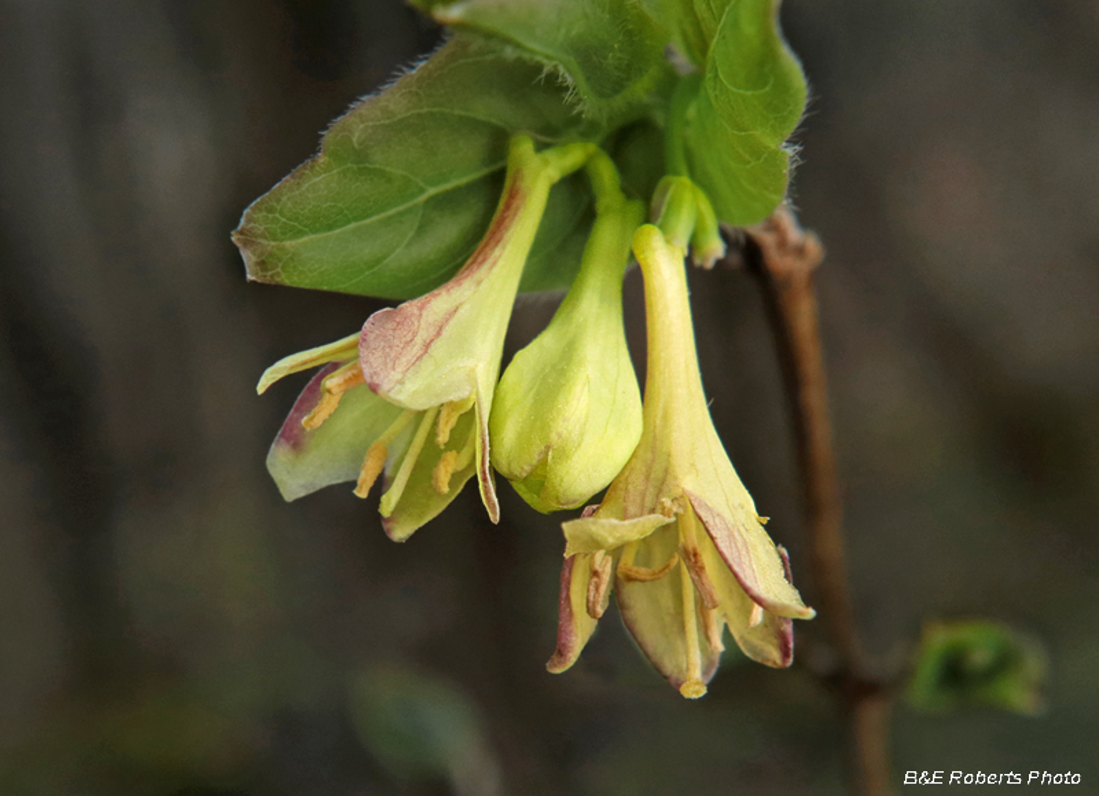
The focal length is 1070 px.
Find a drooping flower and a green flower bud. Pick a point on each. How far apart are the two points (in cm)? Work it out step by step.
Drooping flower: at (676, 523), depth ≈ 4.7 cm
Green flower bud: at (574, 376), depth ≈ 4.4 cm
Gap across the image ≈ 0.8 cm
Depth gap = 4.7 - 4.4 = 0.3 cm
Total distance = √(gap across the image² + depth gap²) = √(0.8² + 0.3²) = 0.9 cm
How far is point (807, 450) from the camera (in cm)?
6.6
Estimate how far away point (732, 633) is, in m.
0.046
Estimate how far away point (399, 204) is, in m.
0.049
